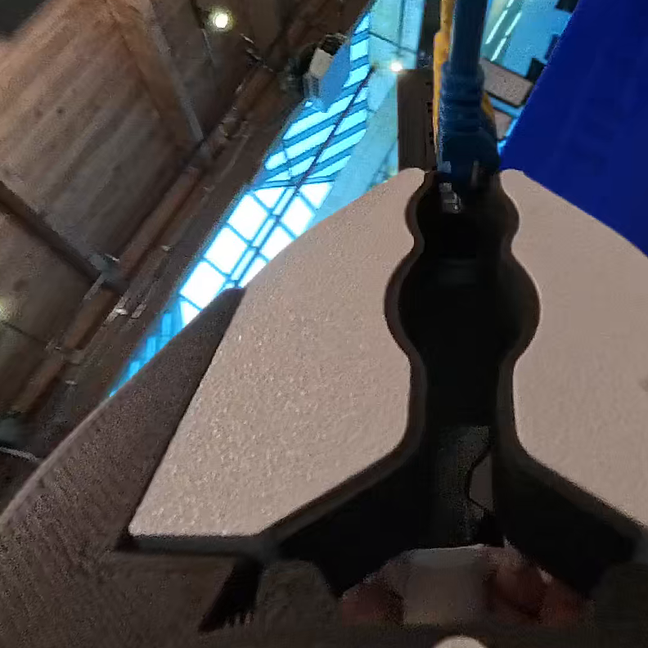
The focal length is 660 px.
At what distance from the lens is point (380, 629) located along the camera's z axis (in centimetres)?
5.8

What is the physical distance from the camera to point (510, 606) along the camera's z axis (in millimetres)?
215

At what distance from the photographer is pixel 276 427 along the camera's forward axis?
0.262 ft

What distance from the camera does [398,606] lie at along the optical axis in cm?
23.0

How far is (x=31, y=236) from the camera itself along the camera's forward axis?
4799mm
